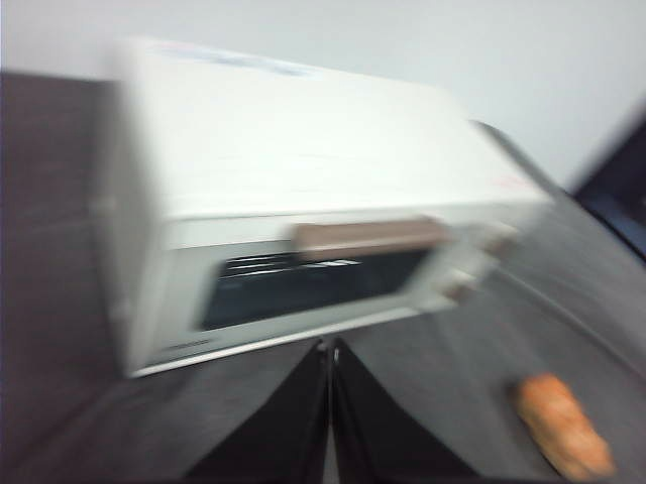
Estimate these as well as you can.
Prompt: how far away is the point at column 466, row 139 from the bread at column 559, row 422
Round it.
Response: roughly 32 cm

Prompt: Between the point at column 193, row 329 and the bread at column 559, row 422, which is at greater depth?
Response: The bread at column 559, row 422 is the farther one.

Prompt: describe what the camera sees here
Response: A boxy white oven-like appliance with a brown bar along its front sits on a dark grey surface, with an orange-brown item at lower right and dark gripper tips at the bottom.

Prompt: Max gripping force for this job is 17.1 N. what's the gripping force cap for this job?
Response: 17.1 N

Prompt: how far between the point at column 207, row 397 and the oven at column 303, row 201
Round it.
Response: The distance is about 21 cm.

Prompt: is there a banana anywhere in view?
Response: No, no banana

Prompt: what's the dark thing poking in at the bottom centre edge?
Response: The gripper's fingers

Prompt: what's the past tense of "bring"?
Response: Brought

